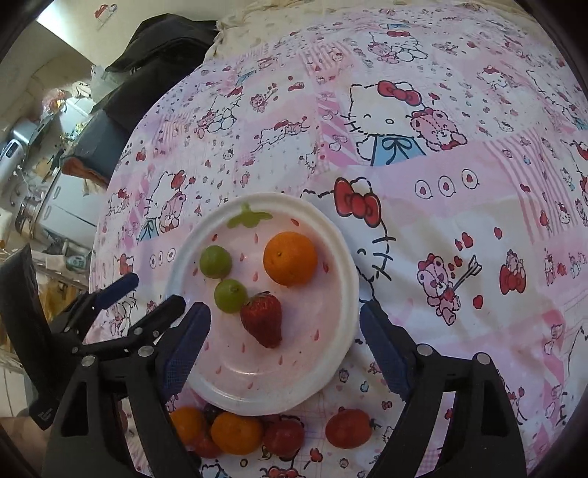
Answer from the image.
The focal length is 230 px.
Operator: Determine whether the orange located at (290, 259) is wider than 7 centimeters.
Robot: No
